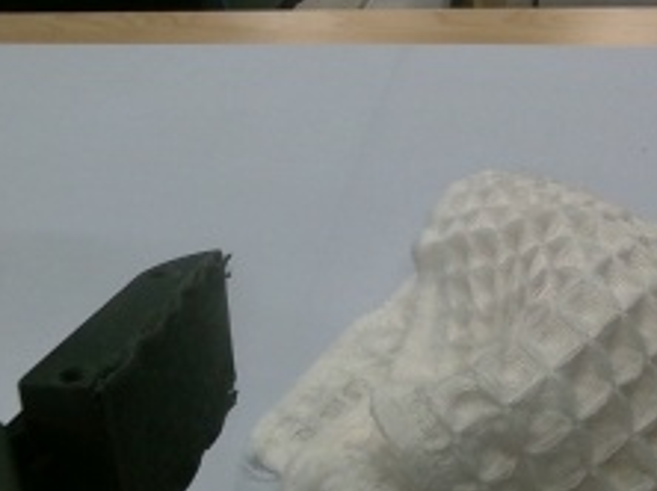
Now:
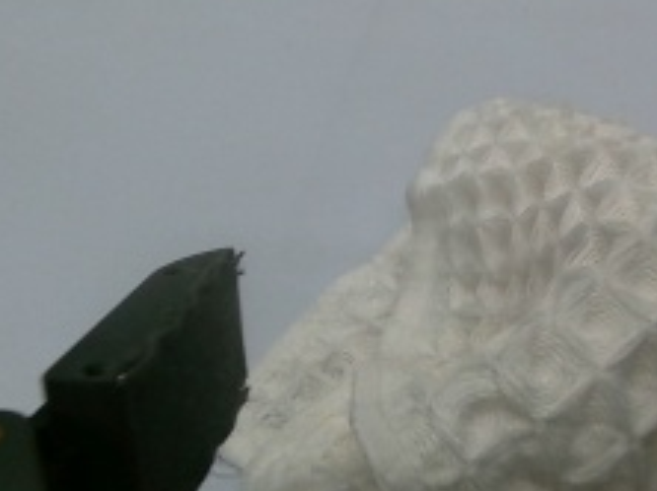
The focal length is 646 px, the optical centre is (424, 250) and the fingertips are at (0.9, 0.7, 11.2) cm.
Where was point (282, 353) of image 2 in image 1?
[311, 381]
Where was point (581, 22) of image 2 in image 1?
[562, 102]
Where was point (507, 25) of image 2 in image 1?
[498, 105]
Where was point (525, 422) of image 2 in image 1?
[497, 407]
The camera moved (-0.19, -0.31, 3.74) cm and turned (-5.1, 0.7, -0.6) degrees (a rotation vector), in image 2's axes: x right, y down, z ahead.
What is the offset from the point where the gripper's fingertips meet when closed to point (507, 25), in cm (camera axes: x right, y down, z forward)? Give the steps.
Same point in image 1: (498, 105)
Lens distortion: small, but the point shifts too little to triangulate reliably
Estimated depth ≈ 27.0 cm
Right of the camera = (x - centre x) · depth / focal length = (507 - 424) · 27.0 / 646 = 3.5 cm
Down from the camera = (y - centre y) · depth / focal length = (25 - 250) · 27.0 / 646 = -9.4 cm
From the fingertips = (right, down, depth) - fingertips = (3.5, -9.4, 27.0) - (0.9, 0.7, 11.2) = (2.6, -10.1, 15.8) cm
Between the fingers? no
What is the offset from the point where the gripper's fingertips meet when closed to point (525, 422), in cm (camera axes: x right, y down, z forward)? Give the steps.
Same point in image 1: (497, 407)
Lens distortion: small
Without the rotation = (497, 407) rotated by (5.1, -0.7, 0.6) degrees = (486, 348)
Shift in y = 348 - 422 = -74 px
Pixels from centre = 348 - 250 = 98 px
Depth = (focal length · move down - pixels from centre · move ahead) / shift = (646 · (-0.31) - 98 · 3.74) / (-74) = (-200.26 - 366.52) / (-74) = -566.78 / (-74) = 7.7 cm
Right of the camera = (x - centre x) · depth / focal length = (525 - 424) · 7.7 / 646 = 1.2 cm
Down from the camera = (y - centre y) · depth / focal length = (422 - 250) · 7.7 / 646 = 2.1 cm
From the fingertips = (right, down, depth) - fingertips = (1.2, 2.1, 7.7) - (0.9, 0.7, 11.2) = (0.3, 1.4, -3.5) cm
Between the fingers? maybe
